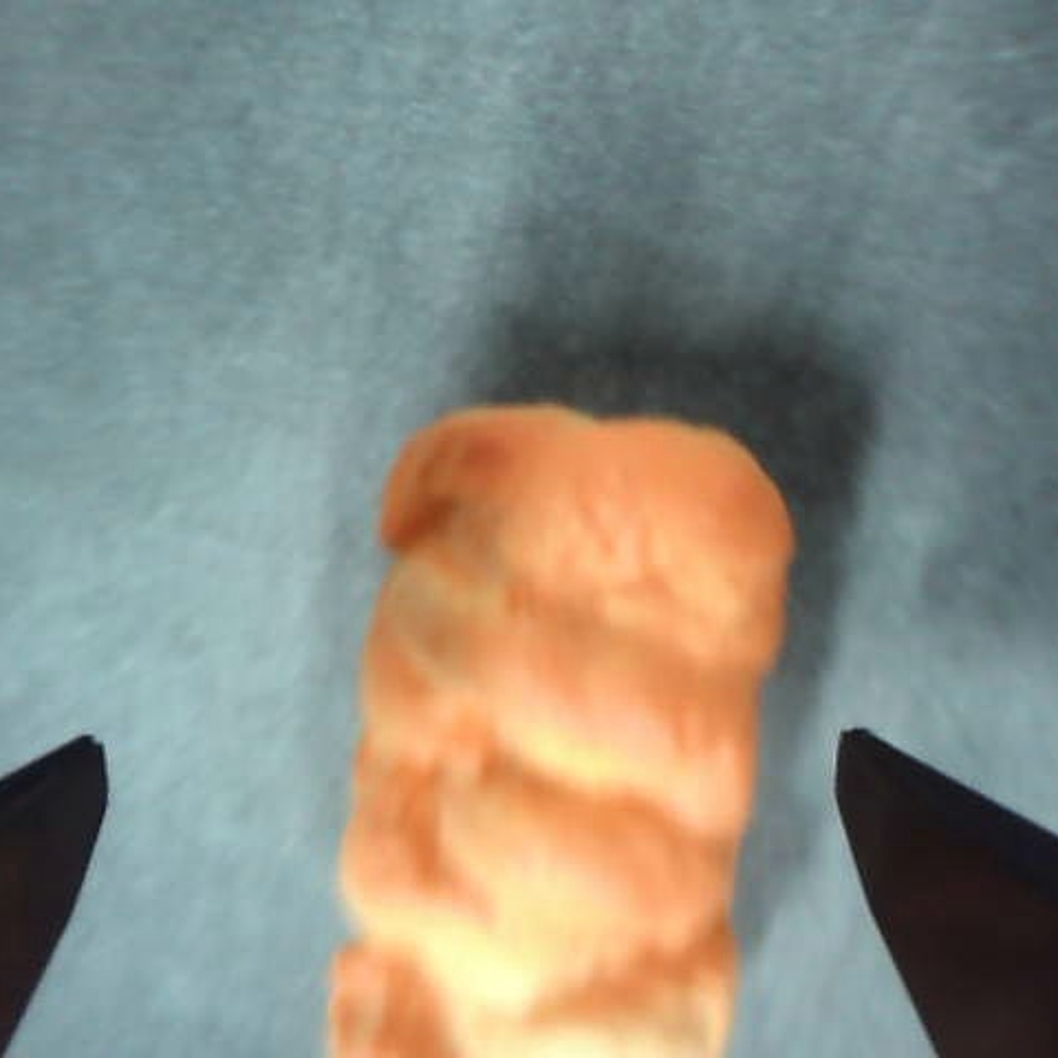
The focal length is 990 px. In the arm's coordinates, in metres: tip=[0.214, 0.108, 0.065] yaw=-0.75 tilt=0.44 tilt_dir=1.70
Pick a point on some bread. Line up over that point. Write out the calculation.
Bread: pixel (576, 629)
Spot straight below the gripper: (477, 764)
Error right in the image ≈ 0.013 m
Error up in the image ≈ 0.017 m
Image right, in the arm's axes = (cos(yaw), sin(yaw)) = (cos(-0.75), sin(-0.75)) = (0.732, -0.682)
Image up, in the arm's axes = (-sin(yaw), cos(yaw)) = (0.682, 0.732)
Move = error right × image right + error up × image up = 0.013 × (0.732, -0.682) + 0.017 × (0.682, 0.732) = (0.021, 0.004) m
Goal = tip + move = (0.214, 0.108) + (0.021, 0.004) = (0.235, 0.112) m
Distance to move = √(0.021² + 0.004²) = 0.021 m
Lined up already (within 0.02 m)? 0.021 ≥ 0.02, so no
